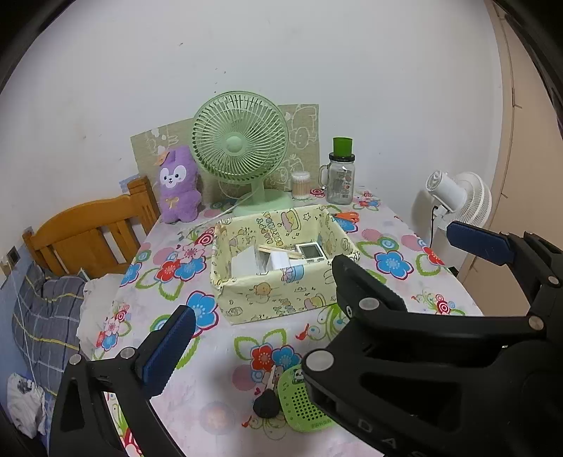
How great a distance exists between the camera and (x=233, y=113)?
36.0 centimetres

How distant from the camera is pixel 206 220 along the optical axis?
0.578 m

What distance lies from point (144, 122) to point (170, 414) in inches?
28.43

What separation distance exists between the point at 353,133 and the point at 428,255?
0.454 m

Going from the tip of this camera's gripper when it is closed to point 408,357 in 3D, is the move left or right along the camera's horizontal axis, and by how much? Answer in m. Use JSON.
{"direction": "right", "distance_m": 0.038}

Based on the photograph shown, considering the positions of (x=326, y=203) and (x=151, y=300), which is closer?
(x=151, y=300)

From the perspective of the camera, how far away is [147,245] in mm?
504

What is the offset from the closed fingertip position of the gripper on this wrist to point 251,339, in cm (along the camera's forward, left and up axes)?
(15.7, 4.7, -9.9)

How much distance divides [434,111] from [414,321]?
931mm

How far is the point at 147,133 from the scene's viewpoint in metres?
0.504

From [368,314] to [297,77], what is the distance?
0.667m

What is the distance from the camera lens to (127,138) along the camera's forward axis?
493mm

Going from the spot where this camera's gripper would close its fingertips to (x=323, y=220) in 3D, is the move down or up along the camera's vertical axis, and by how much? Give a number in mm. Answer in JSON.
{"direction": "up", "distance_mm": 80}

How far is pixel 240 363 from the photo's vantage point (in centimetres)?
25.7

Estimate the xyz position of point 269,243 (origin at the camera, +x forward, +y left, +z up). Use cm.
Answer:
(40.5, 2.7, 0.5)

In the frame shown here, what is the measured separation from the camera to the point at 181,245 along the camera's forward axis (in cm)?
49.1

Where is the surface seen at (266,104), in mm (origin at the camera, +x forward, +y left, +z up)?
(360, 34, 278)

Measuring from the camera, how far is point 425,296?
314 millimetres

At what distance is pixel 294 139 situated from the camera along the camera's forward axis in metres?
0.605

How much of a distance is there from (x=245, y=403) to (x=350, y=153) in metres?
0.581

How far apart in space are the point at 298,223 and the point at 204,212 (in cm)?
35.5

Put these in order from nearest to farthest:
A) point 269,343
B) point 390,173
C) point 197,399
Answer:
point 197,399
point 269,343
point 390,173

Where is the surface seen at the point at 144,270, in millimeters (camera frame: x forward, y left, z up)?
(425, 324, -56)

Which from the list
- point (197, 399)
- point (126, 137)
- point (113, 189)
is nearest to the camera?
point (197, 399)

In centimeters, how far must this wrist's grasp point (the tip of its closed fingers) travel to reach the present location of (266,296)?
14.9

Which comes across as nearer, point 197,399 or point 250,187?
point 197,399

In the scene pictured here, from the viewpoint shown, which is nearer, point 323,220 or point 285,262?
point 285,262
